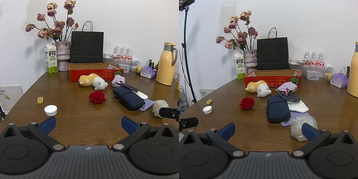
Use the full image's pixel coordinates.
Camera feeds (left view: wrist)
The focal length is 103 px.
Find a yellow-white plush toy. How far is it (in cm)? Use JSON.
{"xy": [93, 82], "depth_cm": 48.1}
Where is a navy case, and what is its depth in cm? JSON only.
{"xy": [128, 98], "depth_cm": 34.9}
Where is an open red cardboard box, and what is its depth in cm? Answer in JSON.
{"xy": [80, 71], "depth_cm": 54.9}
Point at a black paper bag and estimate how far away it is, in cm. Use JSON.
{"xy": [87, 47], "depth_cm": 75.0}
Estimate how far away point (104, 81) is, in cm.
46.8
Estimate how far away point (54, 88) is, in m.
0.49
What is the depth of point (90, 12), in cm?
71.8
